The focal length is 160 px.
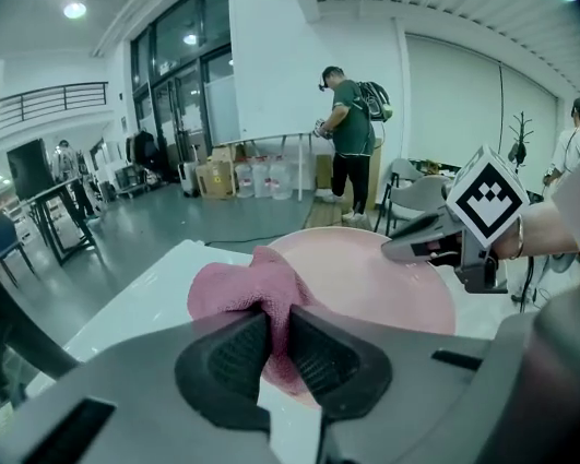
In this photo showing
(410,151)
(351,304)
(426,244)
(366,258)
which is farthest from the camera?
(410,151)

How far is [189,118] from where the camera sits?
2.582 meters

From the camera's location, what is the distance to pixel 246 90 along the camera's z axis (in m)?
1.930

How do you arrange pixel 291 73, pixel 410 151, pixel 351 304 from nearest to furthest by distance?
pixel 351 304 → pixel 291 73 → pixel 410 151

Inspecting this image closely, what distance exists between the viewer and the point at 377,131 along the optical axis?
1.883 metres

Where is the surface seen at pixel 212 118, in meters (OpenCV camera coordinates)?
(-1.424, -2.131, 2.540)

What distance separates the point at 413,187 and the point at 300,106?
5.912 feet

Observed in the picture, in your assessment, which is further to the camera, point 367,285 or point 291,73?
point 291,73

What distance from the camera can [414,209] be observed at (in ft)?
3.529

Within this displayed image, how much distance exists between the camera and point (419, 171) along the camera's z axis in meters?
1.873

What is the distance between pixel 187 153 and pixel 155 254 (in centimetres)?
289.3

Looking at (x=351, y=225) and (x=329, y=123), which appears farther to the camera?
(x=351, y=225)

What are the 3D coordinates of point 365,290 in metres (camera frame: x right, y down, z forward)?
(0.113, 0.088, 0.233)

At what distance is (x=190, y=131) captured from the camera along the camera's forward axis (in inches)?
106.71

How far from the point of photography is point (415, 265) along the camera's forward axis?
217 mm

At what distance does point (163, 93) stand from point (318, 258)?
4.661 m

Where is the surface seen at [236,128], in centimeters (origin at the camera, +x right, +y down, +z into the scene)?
(-91.9, -182.6, 253.3)

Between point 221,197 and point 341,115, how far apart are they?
1.695 meters

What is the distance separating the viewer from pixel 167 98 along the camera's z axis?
243.1cm

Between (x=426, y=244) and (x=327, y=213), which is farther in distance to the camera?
(x=327, y=213)

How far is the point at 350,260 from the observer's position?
0.868 ft

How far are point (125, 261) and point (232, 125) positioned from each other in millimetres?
2677

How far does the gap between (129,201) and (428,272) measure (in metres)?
4.238
